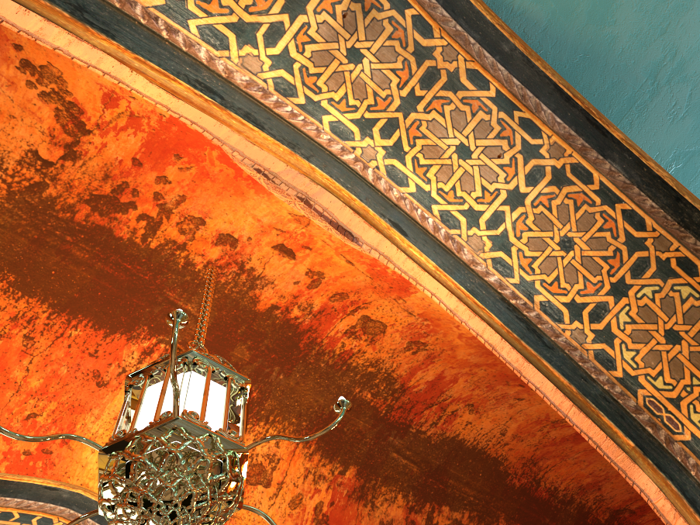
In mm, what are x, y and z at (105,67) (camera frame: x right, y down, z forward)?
(-866, -695, 2718)

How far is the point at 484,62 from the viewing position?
3.16m

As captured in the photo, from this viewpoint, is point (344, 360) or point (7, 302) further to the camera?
point (344, 360)

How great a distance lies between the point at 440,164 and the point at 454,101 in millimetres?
305

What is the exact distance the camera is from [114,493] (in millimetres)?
2244

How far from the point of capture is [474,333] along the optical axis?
3.32 m

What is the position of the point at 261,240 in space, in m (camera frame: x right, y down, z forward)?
(-0.51, -0.12, 4.21)

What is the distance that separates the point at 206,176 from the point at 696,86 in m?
2.73

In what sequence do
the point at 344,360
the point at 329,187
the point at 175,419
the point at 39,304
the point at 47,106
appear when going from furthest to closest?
1. the point at 344,360
2. the point at 39,304
3. the point at 47,106
4. the point at 329,187
5. the point at 175,419

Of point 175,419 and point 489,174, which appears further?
point 489,174

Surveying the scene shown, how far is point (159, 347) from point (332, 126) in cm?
193

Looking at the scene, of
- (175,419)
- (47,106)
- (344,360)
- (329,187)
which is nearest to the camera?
(175,419)

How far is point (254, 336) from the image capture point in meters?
4.54

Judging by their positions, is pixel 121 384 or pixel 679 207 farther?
pixel 121 384

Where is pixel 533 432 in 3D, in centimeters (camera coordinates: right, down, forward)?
(147, 136, 507)

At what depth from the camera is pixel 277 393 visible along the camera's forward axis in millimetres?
4612

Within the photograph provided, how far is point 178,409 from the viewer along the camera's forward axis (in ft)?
7.60

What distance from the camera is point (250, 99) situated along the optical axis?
303cm

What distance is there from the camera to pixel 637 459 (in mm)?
2903

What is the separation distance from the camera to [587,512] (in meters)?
5.56

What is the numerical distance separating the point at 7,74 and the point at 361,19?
6.11 ft

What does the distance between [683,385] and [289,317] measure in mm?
2580

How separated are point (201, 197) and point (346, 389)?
165 centimetres
